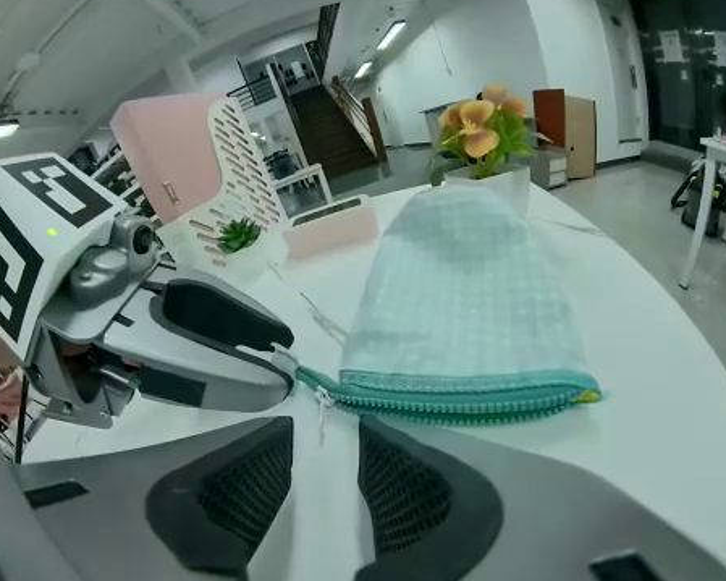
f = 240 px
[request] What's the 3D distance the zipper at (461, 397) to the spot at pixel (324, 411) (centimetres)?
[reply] ~7.8 centimetres
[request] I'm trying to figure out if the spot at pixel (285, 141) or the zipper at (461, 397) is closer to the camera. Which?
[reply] the zipper at (461, 397)
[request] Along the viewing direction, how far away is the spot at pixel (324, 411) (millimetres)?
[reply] ~135 millimetres
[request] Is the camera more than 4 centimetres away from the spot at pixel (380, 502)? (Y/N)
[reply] Y
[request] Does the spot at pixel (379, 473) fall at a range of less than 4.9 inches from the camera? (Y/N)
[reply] Y
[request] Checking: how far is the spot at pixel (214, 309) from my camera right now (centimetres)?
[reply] ~14.0 centimetres
